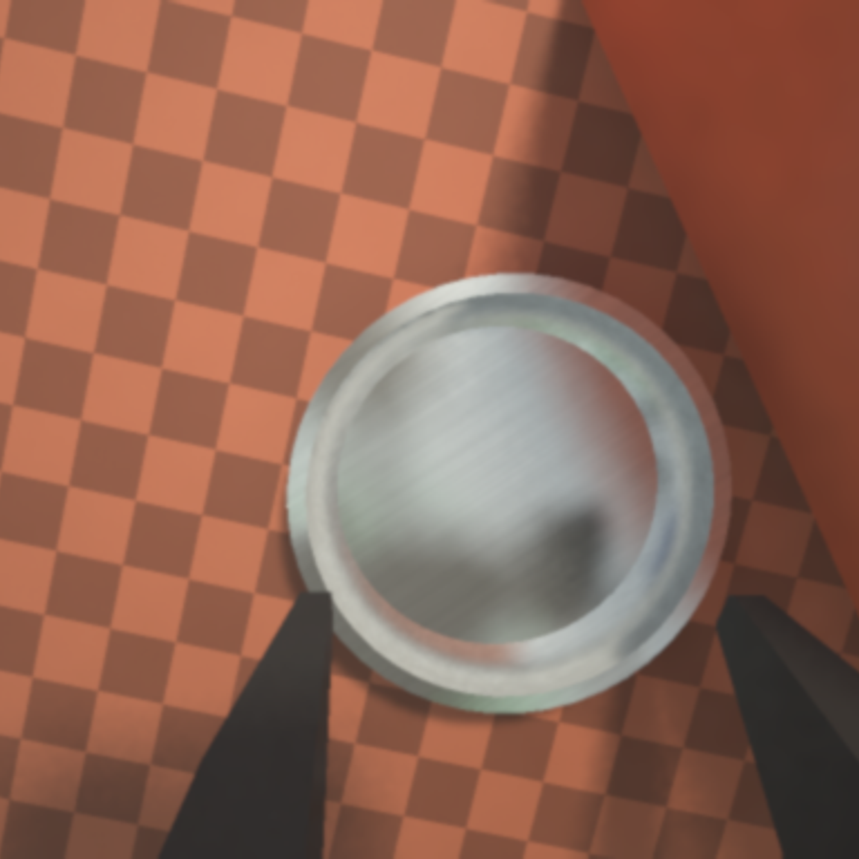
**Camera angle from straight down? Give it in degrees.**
8

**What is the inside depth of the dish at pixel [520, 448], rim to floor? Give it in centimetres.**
1.1

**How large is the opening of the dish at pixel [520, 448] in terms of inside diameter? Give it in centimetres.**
7.5

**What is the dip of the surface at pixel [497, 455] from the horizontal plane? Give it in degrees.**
0

